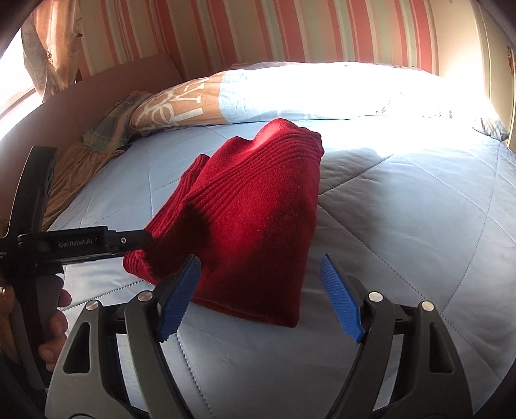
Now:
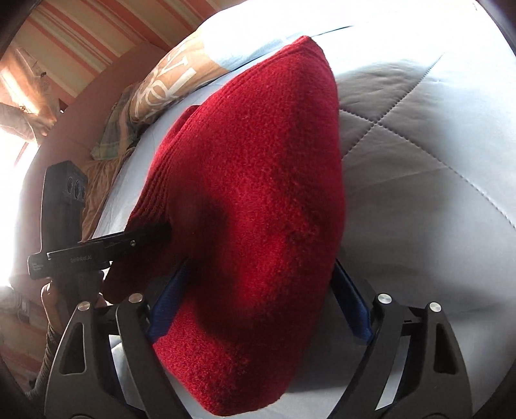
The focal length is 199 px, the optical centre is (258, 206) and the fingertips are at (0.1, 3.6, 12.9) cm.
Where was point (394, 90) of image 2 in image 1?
[355, 167]
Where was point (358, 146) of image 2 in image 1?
[318, 198]
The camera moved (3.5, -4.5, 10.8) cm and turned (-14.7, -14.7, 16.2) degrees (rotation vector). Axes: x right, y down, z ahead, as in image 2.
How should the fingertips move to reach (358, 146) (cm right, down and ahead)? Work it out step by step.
In image 1: (318, 198)
Lens distortion: too large to triangulate
Depth ≈ 13.6 cm
Right of the camera ≈ 7.8 cm
Down from the camera ≈ -4.7 cm
Offset = (right, down, depth) - fingertips = (7.8, -4.7, 13.6) - (0.1, 3.6, 12.9) = (7.7, -8.3, 0.7) cm
Would closing now pinch that exact spot? no
